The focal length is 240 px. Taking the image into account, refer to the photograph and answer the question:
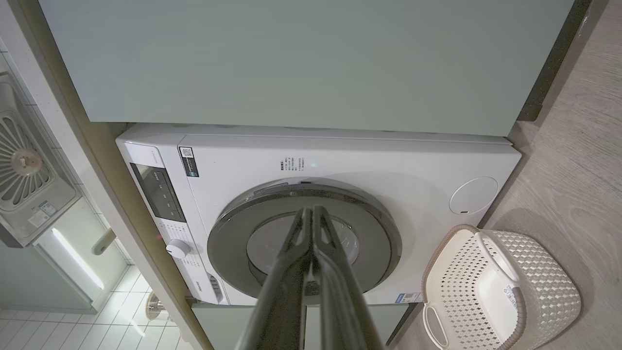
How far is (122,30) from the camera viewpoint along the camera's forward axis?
348 millimetres

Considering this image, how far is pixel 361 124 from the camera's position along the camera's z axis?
0.443 m

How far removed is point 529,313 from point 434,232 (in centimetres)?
27.8

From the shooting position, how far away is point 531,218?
491 millimetres

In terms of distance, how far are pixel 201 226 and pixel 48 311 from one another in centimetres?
190.8

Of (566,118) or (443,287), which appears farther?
(443,287)

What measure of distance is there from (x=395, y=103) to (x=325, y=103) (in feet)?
0.413

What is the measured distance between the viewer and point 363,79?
0.395 meters

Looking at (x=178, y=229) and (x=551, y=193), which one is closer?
(x=551, y=193)

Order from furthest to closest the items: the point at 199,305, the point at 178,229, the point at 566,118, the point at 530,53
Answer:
the point at 199,305 > the point at 178,229 > the point at 566,118 > the point at 530,53

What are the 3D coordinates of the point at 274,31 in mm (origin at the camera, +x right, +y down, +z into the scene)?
(-54, -216, 353)

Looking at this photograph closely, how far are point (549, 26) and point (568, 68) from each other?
0.411ft

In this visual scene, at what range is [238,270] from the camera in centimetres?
65.2

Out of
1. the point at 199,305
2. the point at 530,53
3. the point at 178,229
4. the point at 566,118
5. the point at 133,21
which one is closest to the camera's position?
the point at 133,21

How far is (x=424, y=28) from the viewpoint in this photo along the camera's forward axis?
35.6cm

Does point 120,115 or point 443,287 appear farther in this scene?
point 443,287

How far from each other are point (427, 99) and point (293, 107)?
0.238 metres

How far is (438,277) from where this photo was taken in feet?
2.072

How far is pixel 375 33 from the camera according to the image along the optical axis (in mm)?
358

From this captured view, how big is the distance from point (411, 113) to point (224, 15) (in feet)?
1.136

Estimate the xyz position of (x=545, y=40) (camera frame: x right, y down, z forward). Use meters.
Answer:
(0.392, -0.225, 0.370)

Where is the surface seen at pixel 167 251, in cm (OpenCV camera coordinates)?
(-38.2, 20.6, 63.1)

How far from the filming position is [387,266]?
0.636 m
